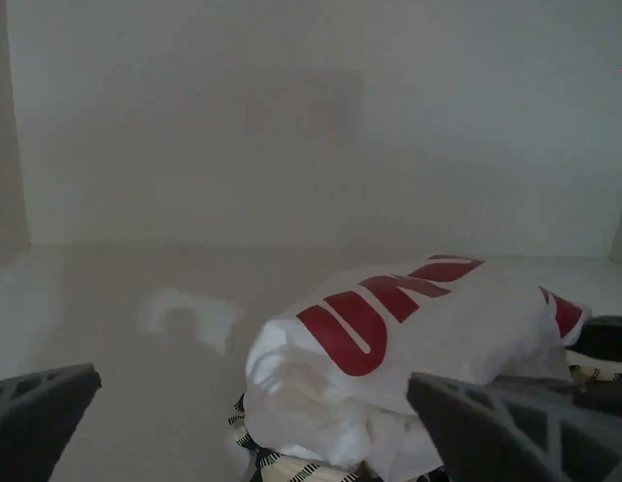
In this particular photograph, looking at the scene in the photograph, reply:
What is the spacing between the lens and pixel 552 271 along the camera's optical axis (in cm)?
73.2

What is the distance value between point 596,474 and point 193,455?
12.12 inches

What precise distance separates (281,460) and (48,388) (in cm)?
21.3

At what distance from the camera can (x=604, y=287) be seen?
687mm

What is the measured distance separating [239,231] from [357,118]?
0.239 metres

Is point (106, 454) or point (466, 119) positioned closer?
point (106, 454)

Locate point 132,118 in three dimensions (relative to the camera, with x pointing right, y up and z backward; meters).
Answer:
(-0.244, 0.172, -0.619)

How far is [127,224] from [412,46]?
0.482 metres

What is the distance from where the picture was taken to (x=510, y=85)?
68.3cm

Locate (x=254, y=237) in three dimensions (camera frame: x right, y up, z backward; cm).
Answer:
(-8.2, 0.6, -70.9)

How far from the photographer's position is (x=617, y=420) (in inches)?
7.81

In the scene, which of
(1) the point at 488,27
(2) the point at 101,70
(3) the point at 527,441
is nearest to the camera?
(3) the point at 527,441

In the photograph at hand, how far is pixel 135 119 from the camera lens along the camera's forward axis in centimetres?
62.0

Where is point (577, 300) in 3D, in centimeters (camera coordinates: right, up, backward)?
(36.2, -7.9, -63.5)

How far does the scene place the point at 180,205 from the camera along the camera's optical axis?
67.4 cm

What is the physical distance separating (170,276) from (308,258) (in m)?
0.209

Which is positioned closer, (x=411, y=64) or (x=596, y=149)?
(x=411, y=64)

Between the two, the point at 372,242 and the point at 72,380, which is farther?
the point at 372,242

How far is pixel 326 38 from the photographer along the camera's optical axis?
0.623 meters

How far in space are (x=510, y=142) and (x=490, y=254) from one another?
0.181 meters

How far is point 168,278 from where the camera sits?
599mm

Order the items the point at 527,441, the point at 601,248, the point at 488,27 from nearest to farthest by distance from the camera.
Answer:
the point at 527,441 < the point at 488,27 < the point at 601,248

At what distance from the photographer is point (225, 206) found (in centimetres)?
68.5
